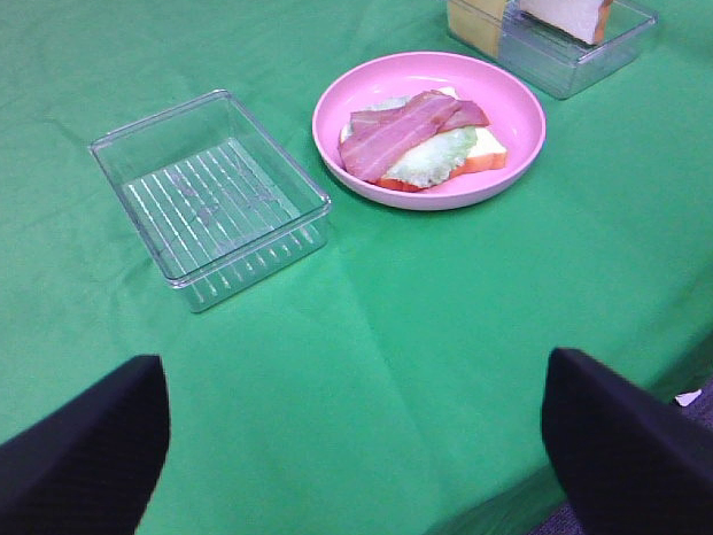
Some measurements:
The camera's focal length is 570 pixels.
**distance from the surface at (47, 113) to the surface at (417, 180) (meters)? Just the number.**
0.405

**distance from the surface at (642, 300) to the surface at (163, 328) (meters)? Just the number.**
0.354

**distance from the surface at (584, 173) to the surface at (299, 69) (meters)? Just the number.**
0.325

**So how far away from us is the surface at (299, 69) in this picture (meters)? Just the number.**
0.626

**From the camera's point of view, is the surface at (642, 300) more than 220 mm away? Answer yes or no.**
Yes.

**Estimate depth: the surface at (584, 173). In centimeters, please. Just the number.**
50.6

